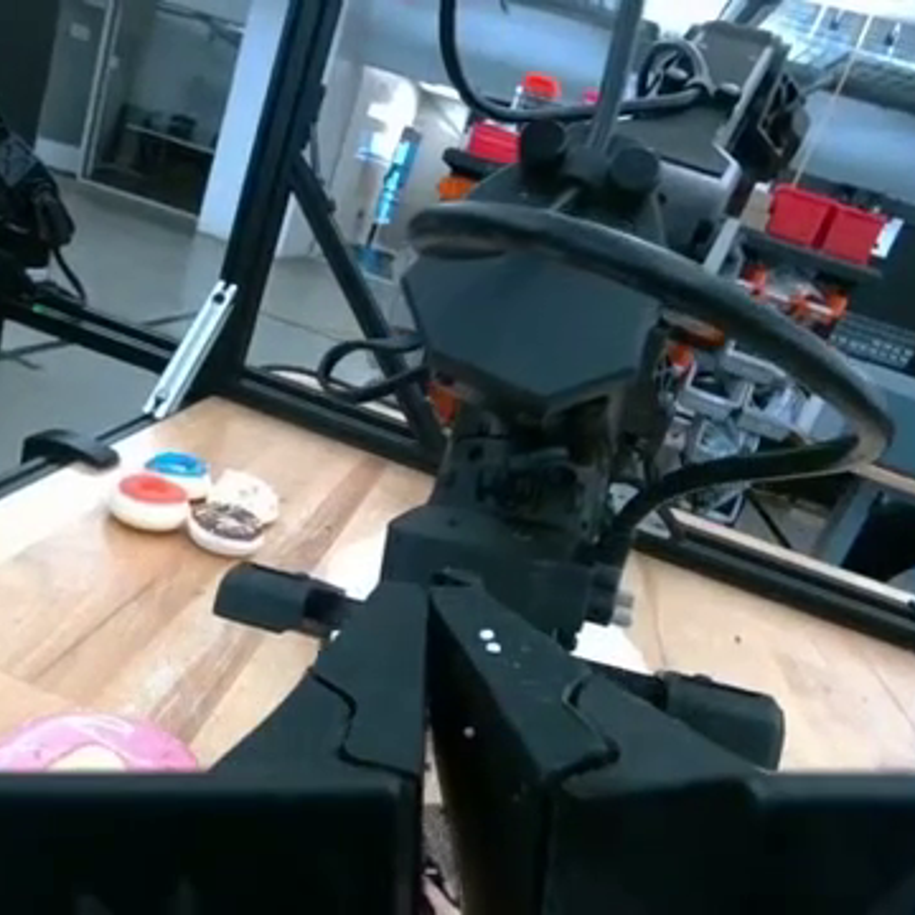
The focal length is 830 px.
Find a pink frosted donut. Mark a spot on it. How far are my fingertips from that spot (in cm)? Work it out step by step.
Where the fingertips would meet: pixel (423, 602), depth ≈ 10.9 cm
Pink frosted donut: pixel (74, 740), depth ≈ 29.0 cm
Ahead = object depth - fingertip depth = 29.0 - 10.9 = 18.1 cm
Right of the fingertips ≈ -10.5 cm
Down from the fingertips ≈ 8.0 cm
Straight-line distance = √(ahead² + right² + down²) = √(18.1² + (-10.5)² + 8.0²) = 22.4 cm
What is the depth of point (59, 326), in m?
0.844
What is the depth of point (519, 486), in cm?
25.5
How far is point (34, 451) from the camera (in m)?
0.569
